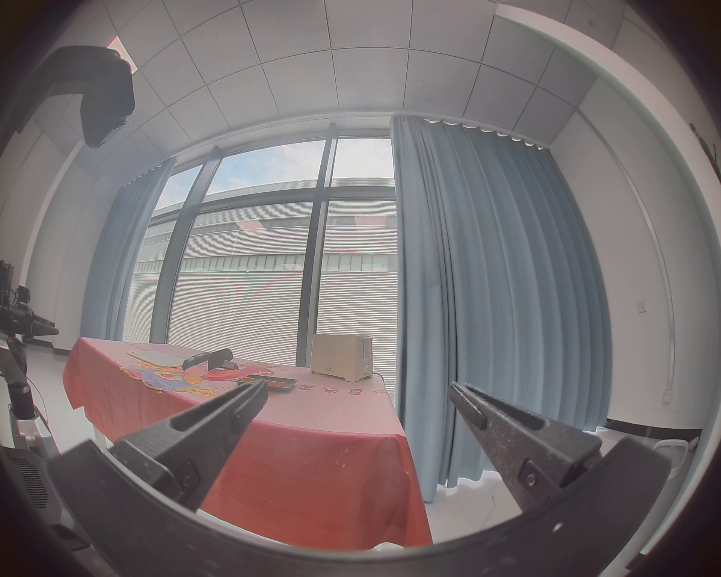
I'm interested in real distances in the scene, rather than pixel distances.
I want to know how far pixel (328, 281) is from pixel (308, 210). A rough figure will do. Say it as you would aloud.
two feet
How far back from the lens is pixel (382, 115)? A rough figure will do. Say it as you would aloud.
five feet
Please report the distance between the lens and pixel (330, 141). A rough figure will do. Say it as you would aloud.
five feet
Compare the depth of pixel (497, 376) and pixel (308, 210); which is closer to the camera?
pixel (497, 376)
Camera-to-pixel (325, 294) range? A rough figure will do. Say it as you would aloud.
four feet
